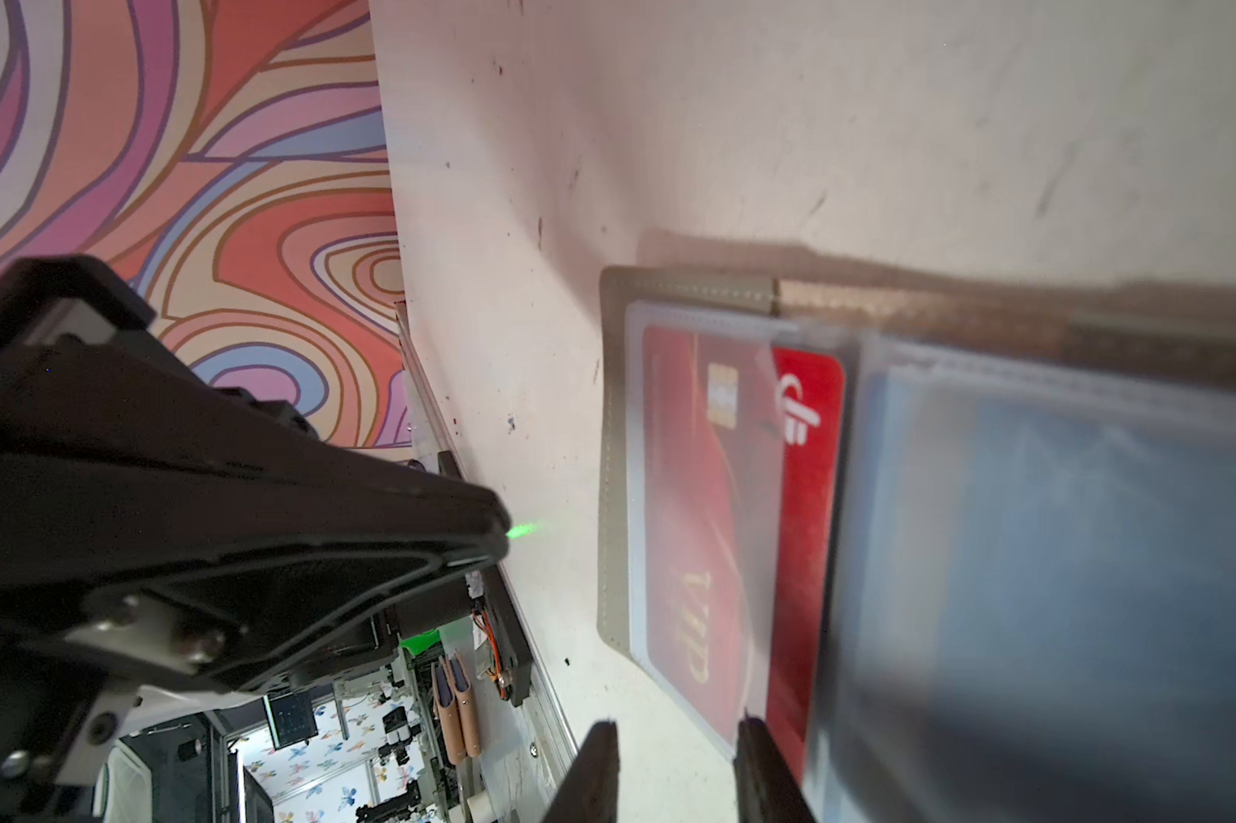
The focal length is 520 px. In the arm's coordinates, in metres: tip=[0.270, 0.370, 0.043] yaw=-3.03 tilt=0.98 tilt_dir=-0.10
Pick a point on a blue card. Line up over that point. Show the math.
Blue card: at (1125, 552)
Spot straight below the gripper: (798, 682)
Error right in the image: about 0.048 m
Error up in the image: about 0.050 m
Image right, in the arm's axes = (cos(yaw), sin(yaw)) = (cos(-3.03), sin(-3.03)) = (-0.994, -0.111)
Image up, in the arm's axes = (-sin(yaw), cos(yaw)) = (0.111, -0.994)
Move = error right * image right + error up * image up = 0.048 * (-0.994, -0.111) + 0.050 * (0.111, -0.994) = (-0.042, -0.055) m
New position = tip + move = (0.270, 0.370) + (-0.042, -0.055) = (0.228, 0.315) m
Distance to move = sqrt((-0.042)^2 + (-0.055)^2) = 0.069 m
Lined up already (within 0.02 m)? 0.069 >= 0.02, so no
